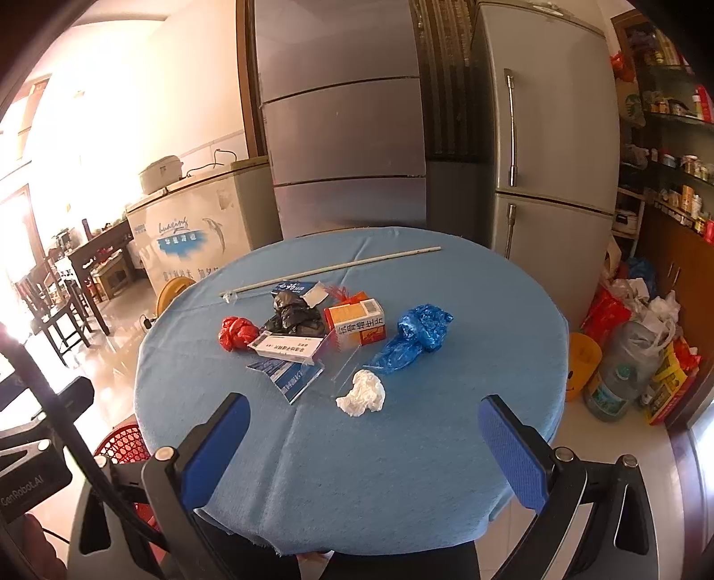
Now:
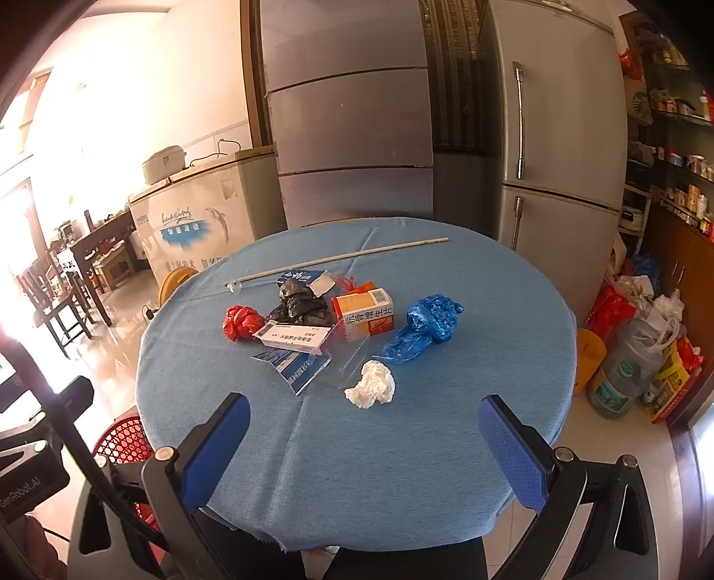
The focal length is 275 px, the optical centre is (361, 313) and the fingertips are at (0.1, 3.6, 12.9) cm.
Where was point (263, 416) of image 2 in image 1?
[257, 425]
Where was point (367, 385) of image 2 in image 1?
[358, 394]
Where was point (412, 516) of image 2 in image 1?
[402, 522]
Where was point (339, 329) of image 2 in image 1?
[332, 339]
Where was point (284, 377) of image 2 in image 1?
[278, 387]
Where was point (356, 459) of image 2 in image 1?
[348, 466]
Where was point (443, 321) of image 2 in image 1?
[433, 330]
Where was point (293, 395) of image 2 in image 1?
[287, 404]
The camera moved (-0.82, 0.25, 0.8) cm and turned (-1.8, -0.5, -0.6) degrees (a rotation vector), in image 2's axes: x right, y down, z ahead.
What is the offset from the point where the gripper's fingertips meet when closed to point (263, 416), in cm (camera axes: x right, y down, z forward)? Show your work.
Match in image 1: (257, 425)
Lens distortion: too large to triangulate
Depth ≈ 29.9 cm
Right of the camera ≈ -11.8 cm
Down from the camera ≈ 12.4 cm
From the fingertips = (right, down, depth) − fingertips = (-11.8, 12.4, 29.9) − (0.1, 3.6, 12.9) = (-11.9, 8.8, 17.0) cm
Between the fingers? no
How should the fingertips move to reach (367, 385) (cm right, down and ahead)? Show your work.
Match in image 1: (358, 394)
Lens distortion: small
Corrected for the turn = (358, 394) rotated by (1.8, 0.5, 0.6) degrees = (360, 385)
Disparity in x = 360 − 367 = -7 px, too small to triangulate
Depth ≈ 29.7 cm
Right of the camera = (x − centre x) × depth / focal length = (367 − 361) × 29.7 / 275 = 0.6 cm
Down from the camera = (y − centre y) × depth / focal length = (385 − 313) × 29.7 / 275 = 7.8 cm
From the fingertips = (right, down, depth) − fingertips = (0.6, 7.8, 29.7) − (0.1, 3.6, 12.9) = (0.5, 4.2, 16.8) cm
Between the fingers? no
